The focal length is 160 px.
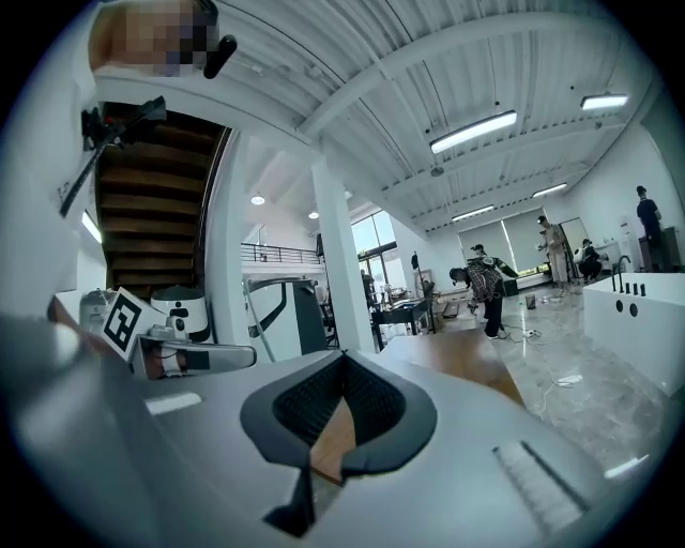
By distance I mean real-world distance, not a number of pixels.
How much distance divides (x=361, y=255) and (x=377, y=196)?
190.02 inches

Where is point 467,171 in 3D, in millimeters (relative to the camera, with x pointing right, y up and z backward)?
(2330, 1872, -2336)

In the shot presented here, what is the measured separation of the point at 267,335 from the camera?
1.195 metres

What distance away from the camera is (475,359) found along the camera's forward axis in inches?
19.93

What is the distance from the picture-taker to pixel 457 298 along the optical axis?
4834 millimetres

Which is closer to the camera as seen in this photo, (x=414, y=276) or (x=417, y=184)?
(x=417, y=184)

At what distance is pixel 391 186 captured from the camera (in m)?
2.736

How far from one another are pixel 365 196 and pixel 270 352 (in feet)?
8.221

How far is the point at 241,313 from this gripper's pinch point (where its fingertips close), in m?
0.986

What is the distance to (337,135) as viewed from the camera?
159.9cm

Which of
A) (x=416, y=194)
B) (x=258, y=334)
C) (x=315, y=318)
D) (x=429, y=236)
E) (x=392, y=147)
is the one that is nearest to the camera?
(x=258, y=334)

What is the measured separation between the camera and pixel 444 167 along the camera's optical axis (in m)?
2.078

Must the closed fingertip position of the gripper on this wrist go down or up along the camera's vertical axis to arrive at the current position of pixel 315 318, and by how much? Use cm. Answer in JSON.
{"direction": "down", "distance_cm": 41.5}

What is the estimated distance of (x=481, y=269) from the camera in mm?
1831

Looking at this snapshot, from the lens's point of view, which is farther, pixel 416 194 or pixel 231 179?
pixel 416 194

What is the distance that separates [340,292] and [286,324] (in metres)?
0.549

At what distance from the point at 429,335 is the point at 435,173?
2165 mm

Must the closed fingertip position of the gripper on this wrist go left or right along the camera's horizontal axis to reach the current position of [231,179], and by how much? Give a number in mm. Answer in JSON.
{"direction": "left", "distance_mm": 814}

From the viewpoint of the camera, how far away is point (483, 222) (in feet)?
12.703

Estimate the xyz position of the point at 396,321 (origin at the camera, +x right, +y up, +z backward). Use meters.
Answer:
(0.555, -0.544, -1.626)

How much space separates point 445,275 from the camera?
5.074 m

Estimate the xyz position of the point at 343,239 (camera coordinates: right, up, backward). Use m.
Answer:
(-0.011, 0.277, -1.411)

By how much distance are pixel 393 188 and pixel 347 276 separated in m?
2.255

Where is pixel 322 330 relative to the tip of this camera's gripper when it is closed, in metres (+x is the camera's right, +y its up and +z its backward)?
(-0.208, -0.544, -1.441)

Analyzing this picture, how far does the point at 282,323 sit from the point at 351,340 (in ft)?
1.993

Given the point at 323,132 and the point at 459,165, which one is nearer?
the point at 323,132

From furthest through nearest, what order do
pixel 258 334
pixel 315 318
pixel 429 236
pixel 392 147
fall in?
1. pixel 429 236
2. pixel 392 147
3. pixel 315 318
4. pixel 258 334
